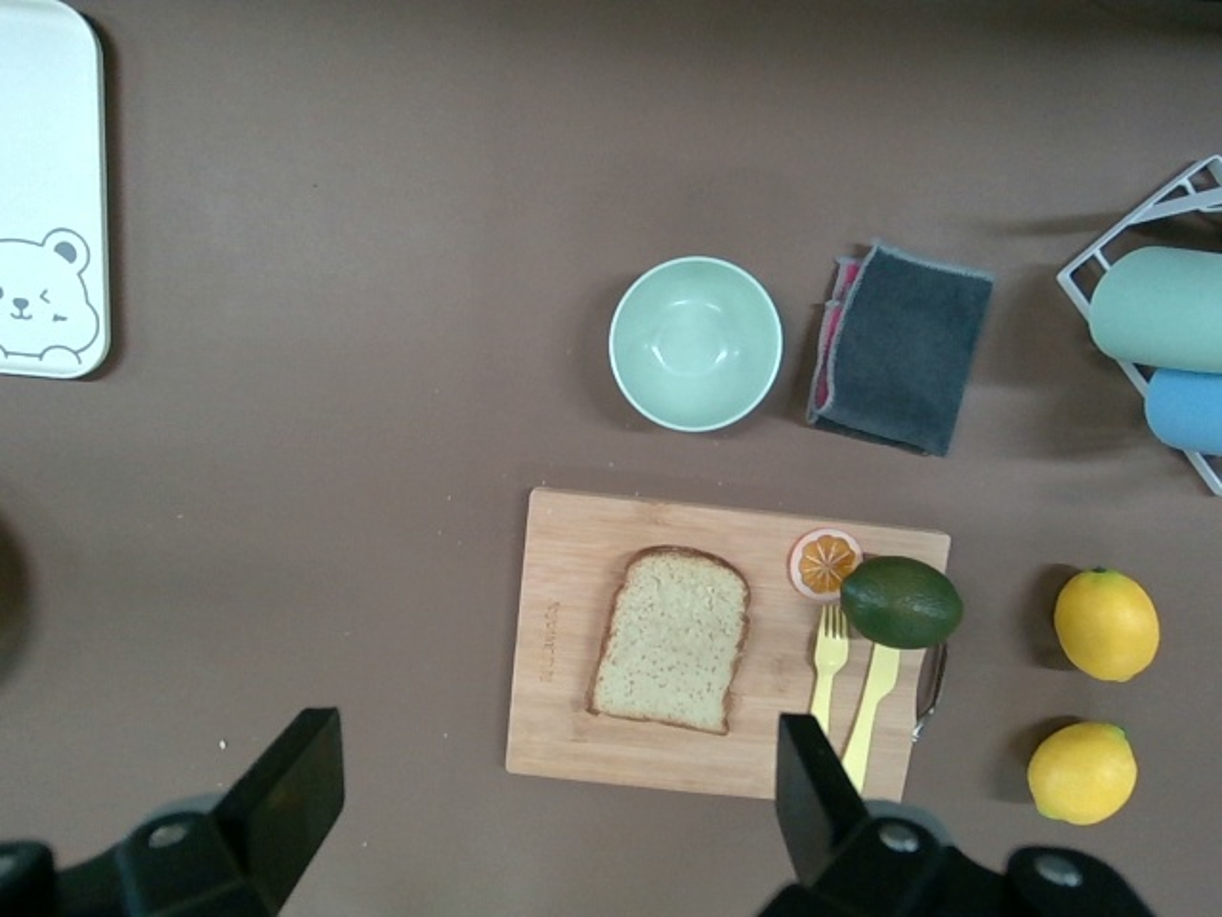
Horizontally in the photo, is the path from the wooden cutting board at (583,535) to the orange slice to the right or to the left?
right

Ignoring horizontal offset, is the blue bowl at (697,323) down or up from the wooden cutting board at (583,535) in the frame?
up

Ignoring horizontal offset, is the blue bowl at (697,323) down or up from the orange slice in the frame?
up

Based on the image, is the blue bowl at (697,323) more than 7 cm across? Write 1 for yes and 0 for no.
1

